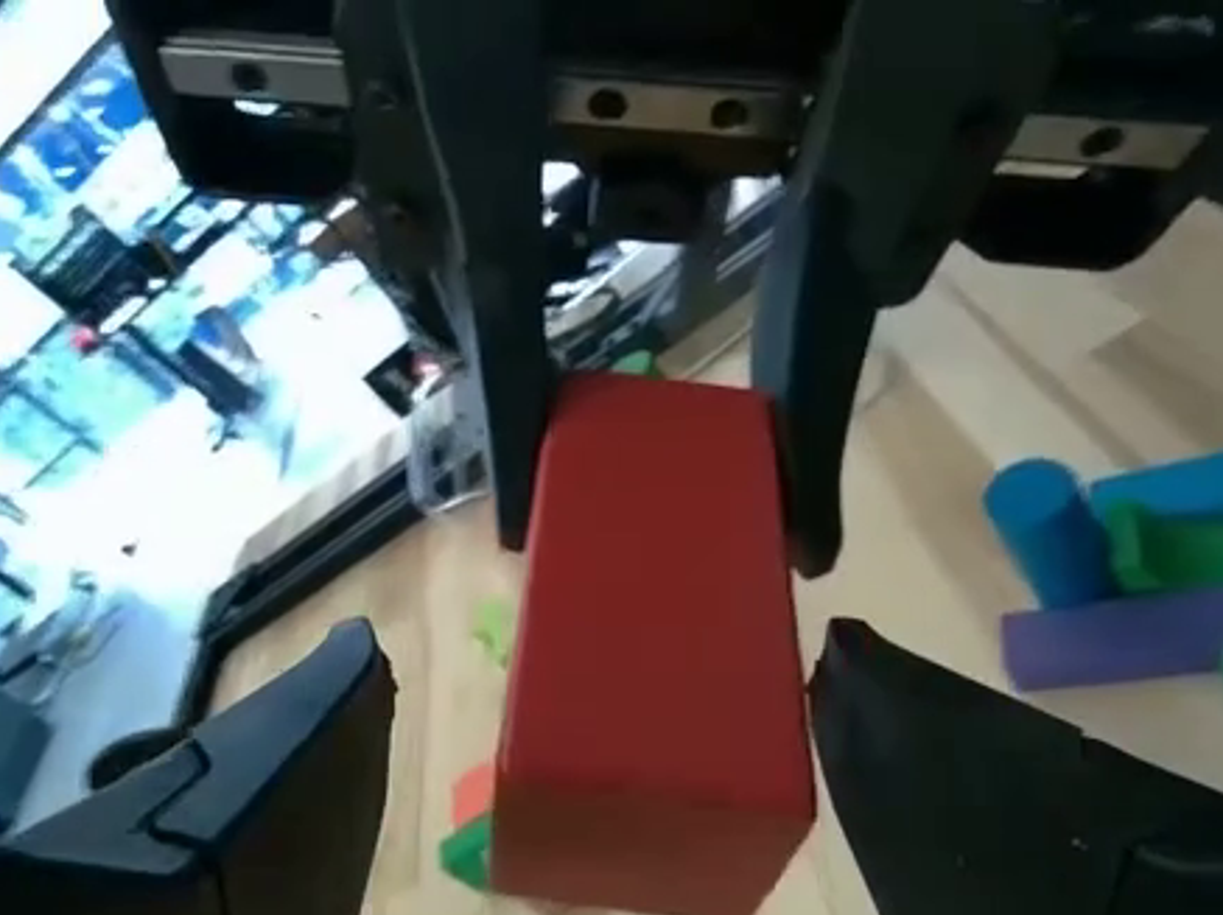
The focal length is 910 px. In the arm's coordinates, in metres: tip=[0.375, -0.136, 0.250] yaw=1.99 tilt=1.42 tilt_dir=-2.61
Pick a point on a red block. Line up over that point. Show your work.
Red block: pixel (653, 759)
Going straight down, the gripper lands at: (599, 670)
Error right in the picture ≈ 0.009 m
Error up in the picture ≈ -0.025 m
Picture right, in the arm's axes = (cos(yaw), sin(yaw)) = (cos(1.99), sin(1.99)) = (-0.407, 0.913)
Picture up, in the arm's axes = (-sin(yaw), cos(yaw)) = (-0.913, -0.407)
Move = error right · picture right + error up · picture up = 0.009 · (-0.407, 0.913) + (-0.025) · (-0.913, -0.407) = (0.019, 0.018) m
New position = tip + move = (0.375, -0.136) + (0.019, 0.018) = (0.394, -0.118) m
Length of the move = √(0.019² + 0.018²) = 0.026 m
Lined up already (within 0.02 m)? 0.026 ≥ 0.02, so no
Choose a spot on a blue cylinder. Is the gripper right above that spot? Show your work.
Blue cylinder: pixel (1050, 530)
Going straight down, the gripper lands at: (599, 670)
Error right in the picture ≈ 0.084 m
Error up in the picture ≈ 0.163 m
Picture right, in the arm's axes = (cos(yaw), sin(yaw)) = (cos(1.99), sin(1.99)) = (-0.407, 0.913)
Picture up, in the arm's axes = (-sin(yaw), cos(yaw)) = (-0.913, -0.407)
Move = error right · picture right + error up · picture up = 0.084 · (-0.407, 0.913) + 0.163 · (-0.913, -0.407) = (-0.183, 0.010) m
New position = tip + move = (0.375, -0.136) + (-0.183, 0.010) = (0.192, -0.126) m
Length of the move = √((-0.183)² + 0.010²) = 0.183 m
Lined up (within 0.02 m)? 0.183 ≥ 0.02, so no
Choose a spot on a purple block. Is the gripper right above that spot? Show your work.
Purple block: pixel (1137, 639)
Going straight down, the gripper lands at: (599, 670)
Error right in the picture ≈ 0.088 m
Error up in the picture ≈ 0.147 m
Picture right, in the arm's axes = (cos(yaw), sin(yaw)) = (cos(1.99), sin(1.99)) = (-0.407, 0.913)
Picture up, in the arm's axes = (-sin(yaw), cos(yaw)) = (-0.913, -0.407)
Move = error right · picture right + error up · picture up = 0.088 · (-0.407, 0.913) + 0.147 · (-0.913, -0.407) = (-0.170, 0.021) m
New position = tip + move = (0.375, -0.136) + (-0.170, 0.021) = (0.205, -0.115) m
Length of the move = √((-0.170)² + 0.021²) = 0.171 m
Lined up (within 0.02 m)? 0.171 ≥ 0.02, so no
